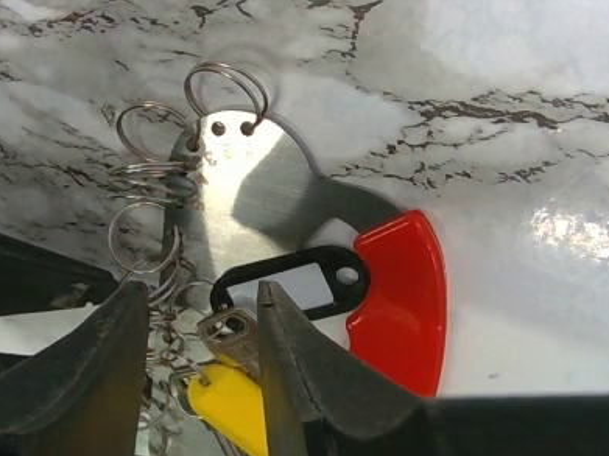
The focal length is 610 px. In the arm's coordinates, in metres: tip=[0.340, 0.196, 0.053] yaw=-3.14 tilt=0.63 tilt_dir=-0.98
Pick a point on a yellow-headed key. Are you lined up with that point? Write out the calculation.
Yellow-headed key: pixel (229, 403)
Going straight down, the gripper lands at: (252, 237)
Offset right in the picture ≈ -0.005 m
Offset up in the picture ≈ -0.057 m
Picture right, in the arm's axes = (cos(yaw), sin(yaw)) = (cos(-3.14), sin(-3.14)) = (-1.000, -0.002)
Picture up, in the arm's axes = (-sin(yaw), cos(yaw)) = (0.002, -1.000)
Move = offset right × picture right + offset up × picture up = -0.005 × (-1.000, -0.002) + (-0.057) × (0.002, -1.000) = (0.005, 0.057) m
Target = tip + move = (0.340, 0.196) + (0.005, 0.057) = (0.345, 0.253) m
Length of the move = √(0.005² + 0.057²) = 0.057 m
Lined up (within 0.02 m)? 0.057 ≥ 0.02, so no
